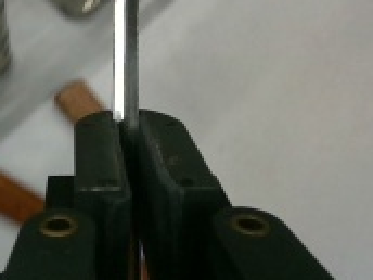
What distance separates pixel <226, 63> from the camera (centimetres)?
24.2cm, roughly.
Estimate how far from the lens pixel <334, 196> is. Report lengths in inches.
Pixel <334, 196> sits about 9.4in away.
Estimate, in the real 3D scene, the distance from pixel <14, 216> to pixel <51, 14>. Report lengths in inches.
My estimate is 4.0in.
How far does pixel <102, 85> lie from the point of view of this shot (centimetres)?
It's roughly 22.2cm from the lens.
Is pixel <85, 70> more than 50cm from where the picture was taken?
no
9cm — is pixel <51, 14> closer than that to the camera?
no
